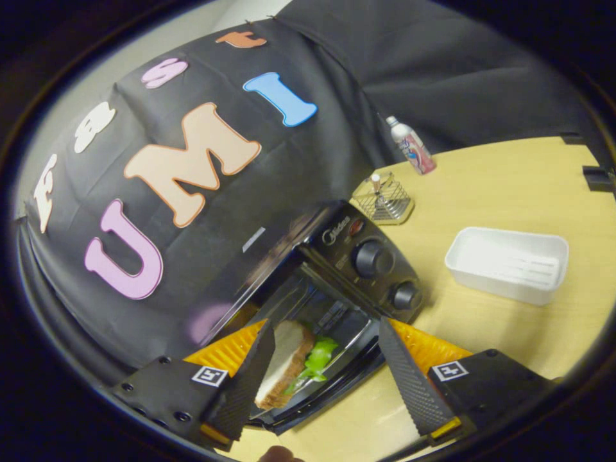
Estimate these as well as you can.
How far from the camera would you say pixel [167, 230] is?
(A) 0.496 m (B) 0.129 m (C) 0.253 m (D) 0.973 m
(A) 0.496 m
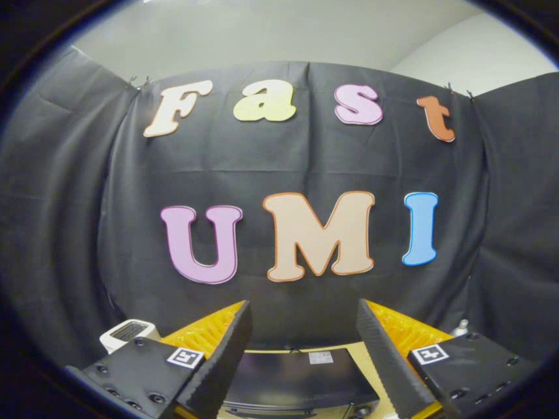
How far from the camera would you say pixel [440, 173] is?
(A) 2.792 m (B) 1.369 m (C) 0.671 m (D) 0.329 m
(C) 0.671 m
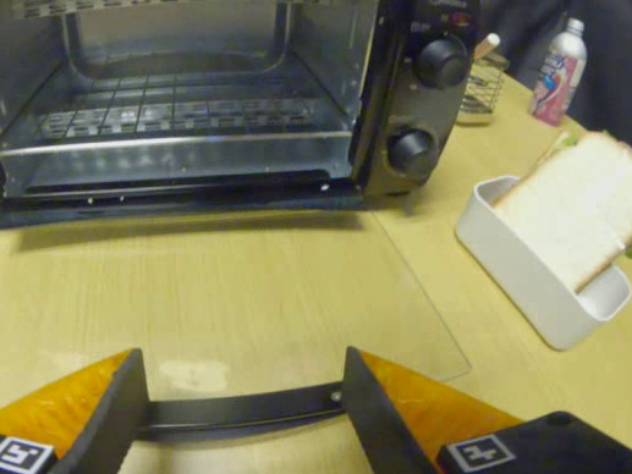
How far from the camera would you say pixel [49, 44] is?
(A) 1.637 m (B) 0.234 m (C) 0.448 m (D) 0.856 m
(B) 0.234 m
